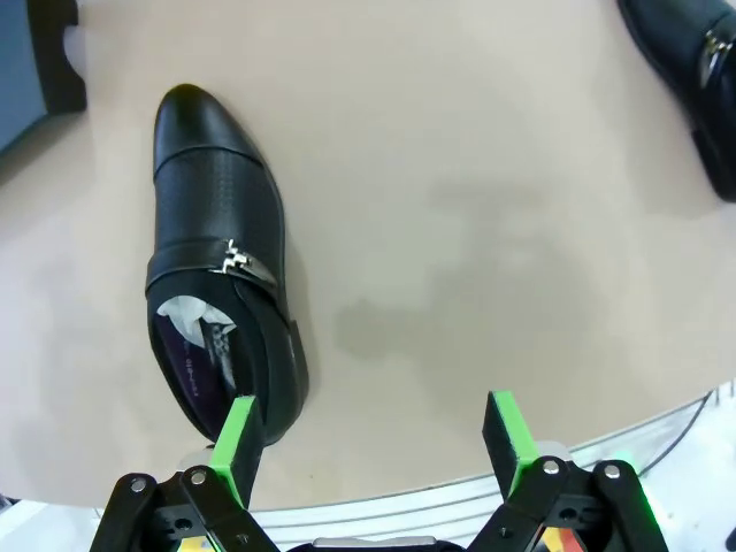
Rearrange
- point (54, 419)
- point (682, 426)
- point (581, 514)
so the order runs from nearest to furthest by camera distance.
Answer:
point (581, 514)
point (54, 419)
point (682, 426)

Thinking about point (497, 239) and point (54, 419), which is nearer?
point (497, 239)

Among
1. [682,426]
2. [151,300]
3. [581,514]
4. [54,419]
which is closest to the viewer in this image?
[581,514]

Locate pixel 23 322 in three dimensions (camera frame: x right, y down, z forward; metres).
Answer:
(-0.392, 0.043, 0.358)

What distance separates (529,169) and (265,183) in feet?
0.63

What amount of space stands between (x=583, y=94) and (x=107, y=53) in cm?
43.3

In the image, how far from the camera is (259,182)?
281 millimetres

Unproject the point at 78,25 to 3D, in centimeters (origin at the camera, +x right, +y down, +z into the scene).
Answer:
(-31.4, -28.1, 30.8)

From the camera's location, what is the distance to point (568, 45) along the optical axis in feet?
0.87

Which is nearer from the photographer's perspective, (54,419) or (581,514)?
(581,514)

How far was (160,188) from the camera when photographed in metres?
0.27

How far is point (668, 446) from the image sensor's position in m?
0.40

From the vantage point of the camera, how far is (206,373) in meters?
0.24

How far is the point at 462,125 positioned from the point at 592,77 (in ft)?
0.39

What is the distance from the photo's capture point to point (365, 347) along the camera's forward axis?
12.31 inches

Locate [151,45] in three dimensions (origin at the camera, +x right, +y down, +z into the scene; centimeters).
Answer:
(-20.0, -22.1, 30.3)

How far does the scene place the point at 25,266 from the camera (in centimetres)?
34.8

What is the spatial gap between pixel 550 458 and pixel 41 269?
1.538ft

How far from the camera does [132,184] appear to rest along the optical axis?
320 millimetres

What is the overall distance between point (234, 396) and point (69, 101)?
315 mm

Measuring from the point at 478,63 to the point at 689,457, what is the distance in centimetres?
50.2

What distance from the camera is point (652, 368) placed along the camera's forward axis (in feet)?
0.94

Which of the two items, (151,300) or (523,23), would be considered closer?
(151,300)
